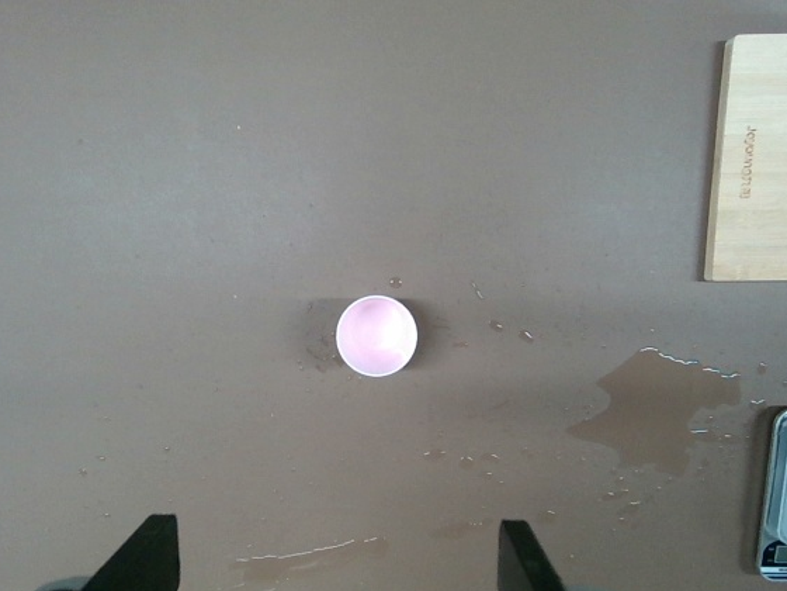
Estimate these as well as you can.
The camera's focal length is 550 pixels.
Going by the hand-eye camera, the hand must shift toward the pink cup up.
The approach-axis offset between the TCP and the pink cup is 41.0 centimetres.
In this image, the pink cup sits on the gripper's right.
